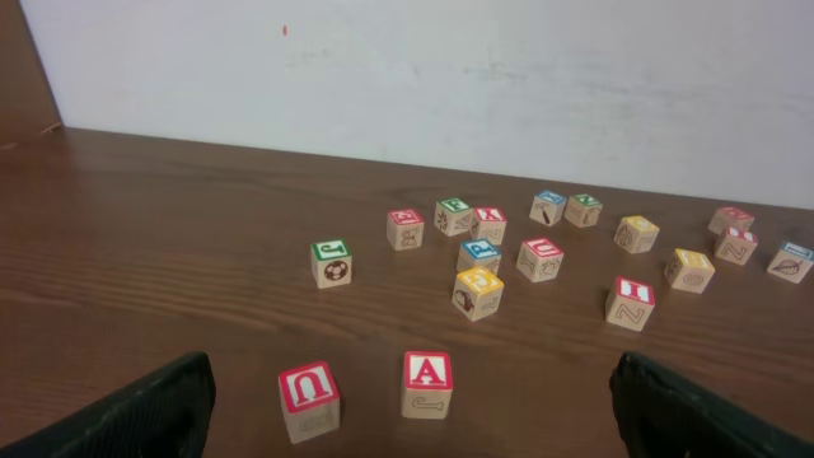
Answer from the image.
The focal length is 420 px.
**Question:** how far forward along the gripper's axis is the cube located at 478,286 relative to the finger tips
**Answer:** About 0.216 m along the axis.

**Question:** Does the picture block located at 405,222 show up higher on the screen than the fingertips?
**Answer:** Yes.

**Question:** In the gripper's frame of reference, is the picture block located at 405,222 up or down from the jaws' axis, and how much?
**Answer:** You'd move 0.105 m down.

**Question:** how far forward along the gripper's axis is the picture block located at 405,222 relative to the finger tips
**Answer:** About 0.308 m along the axis.

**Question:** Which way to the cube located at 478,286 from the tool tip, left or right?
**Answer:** Right, as far as I can tell.

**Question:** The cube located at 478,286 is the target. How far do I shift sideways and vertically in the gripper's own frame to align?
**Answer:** It's 0.057 m to the right and 0.121 m down.

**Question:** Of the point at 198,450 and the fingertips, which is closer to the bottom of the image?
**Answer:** The point at 198,450 is nearer the bottom of the image than the fingertips.

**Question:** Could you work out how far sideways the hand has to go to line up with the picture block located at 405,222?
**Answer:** From here, 0.005 m to the left.

